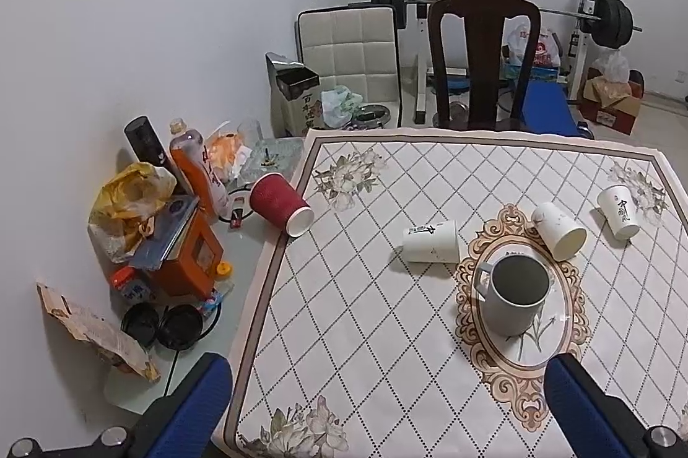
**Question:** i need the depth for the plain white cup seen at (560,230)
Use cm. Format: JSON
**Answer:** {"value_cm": 56.7}

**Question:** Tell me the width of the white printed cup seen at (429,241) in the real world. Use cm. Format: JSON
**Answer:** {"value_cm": 5.9}

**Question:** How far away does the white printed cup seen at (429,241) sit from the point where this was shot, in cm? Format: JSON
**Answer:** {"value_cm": 57.9}

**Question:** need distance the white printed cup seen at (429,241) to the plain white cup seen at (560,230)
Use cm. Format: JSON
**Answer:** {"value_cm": 21.5}

